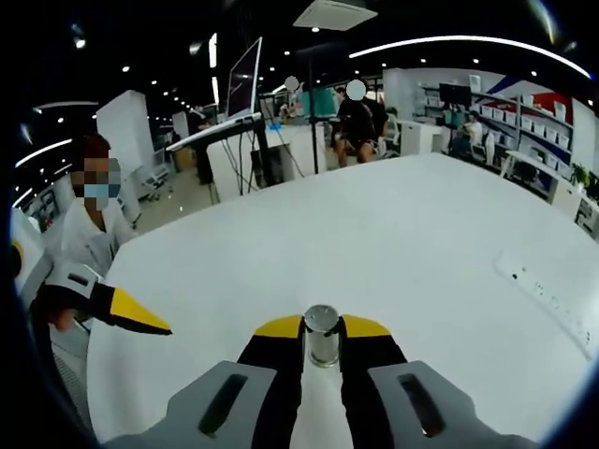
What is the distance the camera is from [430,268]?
201 mm

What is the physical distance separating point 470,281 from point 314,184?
363 mm

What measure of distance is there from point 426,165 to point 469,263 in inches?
18.40

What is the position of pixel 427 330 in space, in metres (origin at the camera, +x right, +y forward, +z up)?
(0.104, 0.139, -0.092)

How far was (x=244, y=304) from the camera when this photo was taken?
0.19 m

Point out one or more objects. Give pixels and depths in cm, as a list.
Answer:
- monitor (246,79): 42.2 cm
- end metal pin (321,343): 11.1 cm

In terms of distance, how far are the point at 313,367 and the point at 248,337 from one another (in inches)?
2.54

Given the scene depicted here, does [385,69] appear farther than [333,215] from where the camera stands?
Yes

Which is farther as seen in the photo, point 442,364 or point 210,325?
point 210,325

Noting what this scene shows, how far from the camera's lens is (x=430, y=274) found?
0.635 feet

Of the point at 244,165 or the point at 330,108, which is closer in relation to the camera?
the point at 330,108

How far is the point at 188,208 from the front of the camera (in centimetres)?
230.2

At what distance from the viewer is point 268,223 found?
319 mm

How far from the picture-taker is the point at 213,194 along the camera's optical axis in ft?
8.64

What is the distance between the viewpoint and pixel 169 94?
3.00 meters

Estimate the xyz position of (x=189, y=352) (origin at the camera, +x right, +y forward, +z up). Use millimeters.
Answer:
(-116, 134, -118)

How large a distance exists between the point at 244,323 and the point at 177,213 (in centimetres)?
268.8

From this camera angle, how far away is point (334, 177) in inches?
18.58
